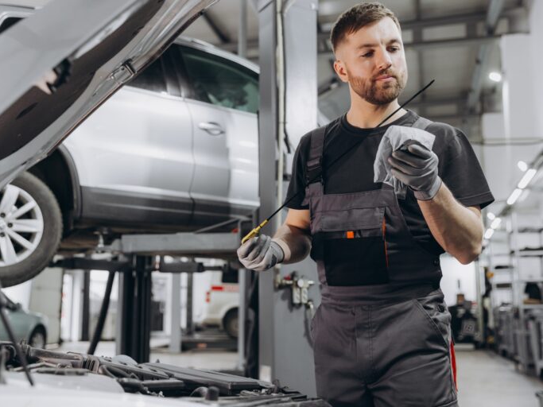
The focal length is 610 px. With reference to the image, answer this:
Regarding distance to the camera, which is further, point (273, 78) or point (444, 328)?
point (273, 78)

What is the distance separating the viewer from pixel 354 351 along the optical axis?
1443 mm

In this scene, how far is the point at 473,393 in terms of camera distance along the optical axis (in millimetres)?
6301

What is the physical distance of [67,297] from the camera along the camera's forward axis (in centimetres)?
1277

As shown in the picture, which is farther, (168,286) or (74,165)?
(168,286)

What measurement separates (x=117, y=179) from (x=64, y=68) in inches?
93.5

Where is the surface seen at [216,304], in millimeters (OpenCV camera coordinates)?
(-974, 1785, 10802)

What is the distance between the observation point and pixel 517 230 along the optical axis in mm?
9229

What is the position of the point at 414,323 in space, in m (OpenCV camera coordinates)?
(0.33, 0.28, 1.42)

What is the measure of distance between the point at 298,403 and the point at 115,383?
0.32 metres

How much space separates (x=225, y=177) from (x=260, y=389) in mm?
2585

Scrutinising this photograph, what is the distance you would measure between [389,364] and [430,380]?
0.10 meters

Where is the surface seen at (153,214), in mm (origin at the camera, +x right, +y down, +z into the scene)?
(-680, 62, 3489)

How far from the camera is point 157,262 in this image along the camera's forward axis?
4.49 meters

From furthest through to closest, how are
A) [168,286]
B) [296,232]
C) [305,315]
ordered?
[168,286] > [305,315] > [296,232]

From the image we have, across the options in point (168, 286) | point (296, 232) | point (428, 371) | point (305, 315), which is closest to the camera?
point (428, 371)

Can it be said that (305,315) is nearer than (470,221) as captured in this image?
No

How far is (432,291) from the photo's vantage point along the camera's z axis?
58.7 inches

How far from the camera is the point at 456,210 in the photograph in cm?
136

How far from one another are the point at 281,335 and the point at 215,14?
25.0 ft

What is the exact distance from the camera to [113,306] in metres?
13.1

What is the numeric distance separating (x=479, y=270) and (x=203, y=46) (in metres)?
11.1

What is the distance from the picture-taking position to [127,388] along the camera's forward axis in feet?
3.58
